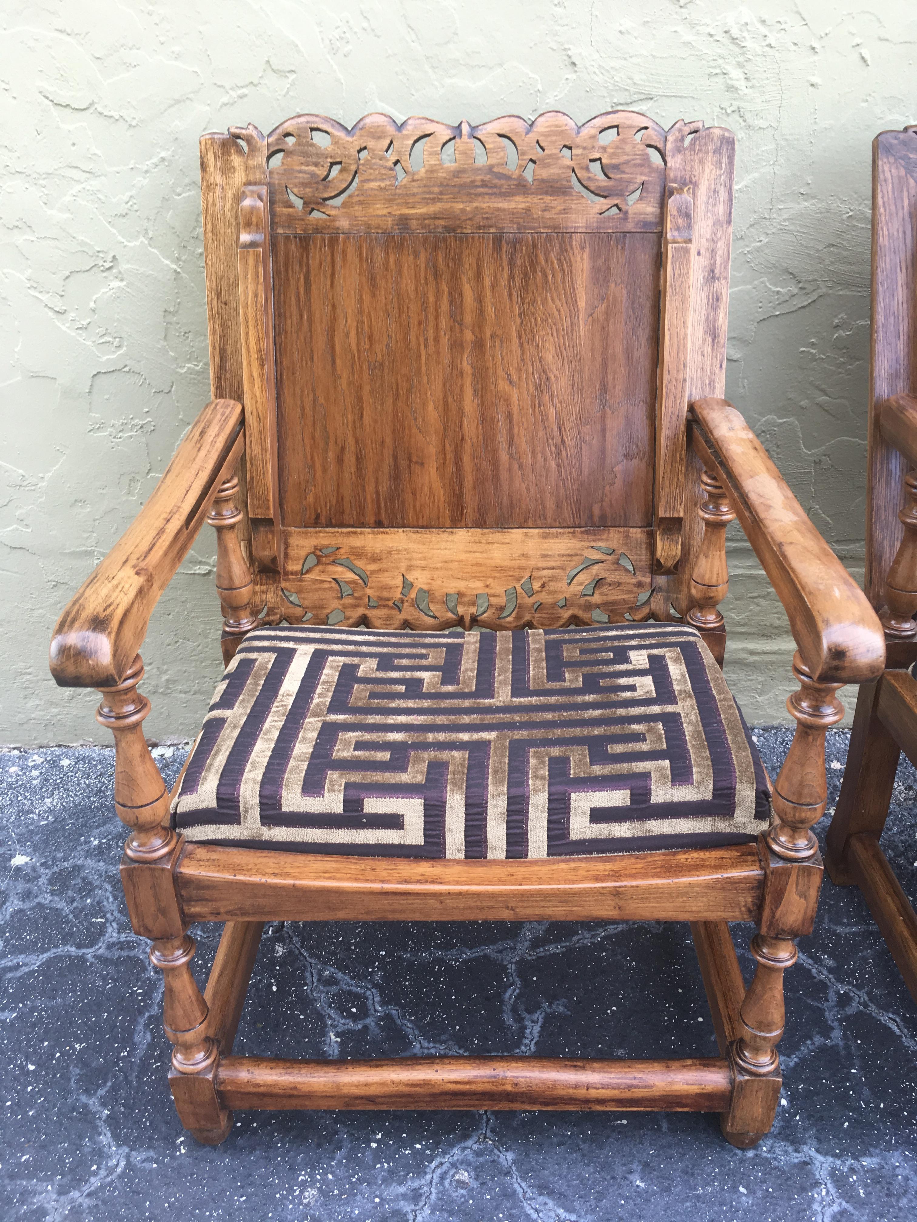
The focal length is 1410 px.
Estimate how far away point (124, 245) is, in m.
1.607
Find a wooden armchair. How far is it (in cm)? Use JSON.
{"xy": [455, 507], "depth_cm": 147.3}
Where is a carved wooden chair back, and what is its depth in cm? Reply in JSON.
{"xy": [468, 361], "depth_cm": 143.6}
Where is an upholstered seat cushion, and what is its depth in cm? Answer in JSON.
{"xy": [476, 744], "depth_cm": 122.9}
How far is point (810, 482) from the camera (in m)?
1.739
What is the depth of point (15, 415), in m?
1.699
